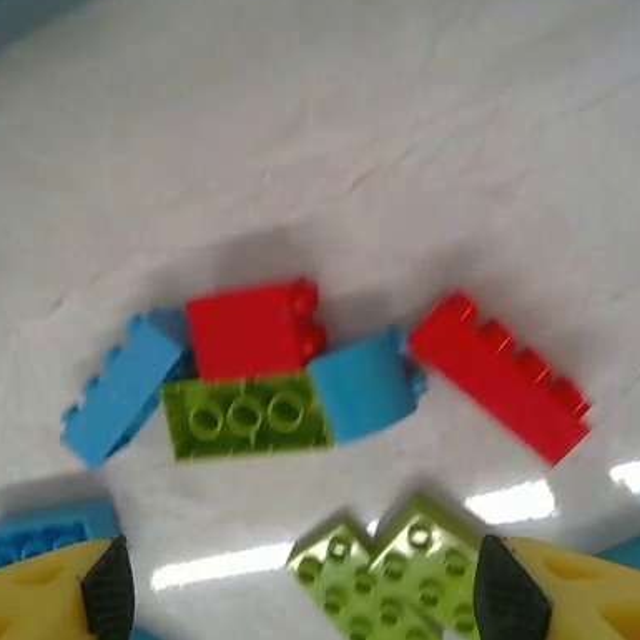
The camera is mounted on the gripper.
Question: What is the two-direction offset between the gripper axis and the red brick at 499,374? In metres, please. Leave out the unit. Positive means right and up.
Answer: (0.065, -0.034)

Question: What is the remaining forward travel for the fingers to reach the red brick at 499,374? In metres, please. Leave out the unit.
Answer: 0.115

